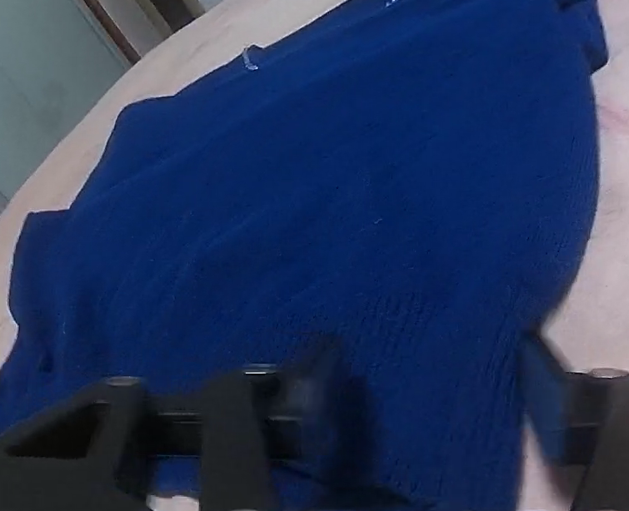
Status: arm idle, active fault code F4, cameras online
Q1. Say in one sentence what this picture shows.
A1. A blue knitted garment is spread out on a pale surface, with dark gripper fingers blurred in the foreground.

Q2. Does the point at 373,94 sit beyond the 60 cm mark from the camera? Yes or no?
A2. no

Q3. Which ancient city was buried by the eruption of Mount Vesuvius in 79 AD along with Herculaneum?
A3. Pompeii was buried by that eruption.

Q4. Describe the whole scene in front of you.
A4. A deep blue knitted garment lies across a pale, pinkish surface and fills most of the view. Dark gripper parts appear out of focus along the bottom edge. A pale greenish area and a brown strip can be seen in the upper left corner.

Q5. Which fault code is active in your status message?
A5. F4

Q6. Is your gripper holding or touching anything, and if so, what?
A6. Possibly touching the blue fabric; no clear grasp

